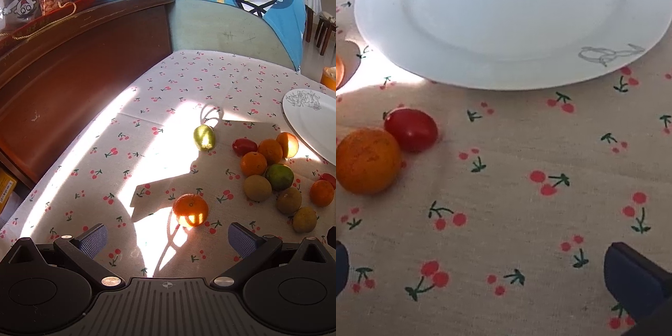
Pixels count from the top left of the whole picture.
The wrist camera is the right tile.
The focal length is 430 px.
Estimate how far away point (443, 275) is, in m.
0.171
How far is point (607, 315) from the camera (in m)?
0.155
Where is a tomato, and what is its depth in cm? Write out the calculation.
Pixel: (411, 130)
Edge pixels: (396, 109), (428, 148)
Apparent size = √((428 - 396)² + (148 - 109)²) = 50 px
Actual size ≈ 2.5 cm
Distance = focal length · actual size / apparent size = 430 · 2.5 / 50 = 21.5 cm
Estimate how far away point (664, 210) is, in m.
0.178
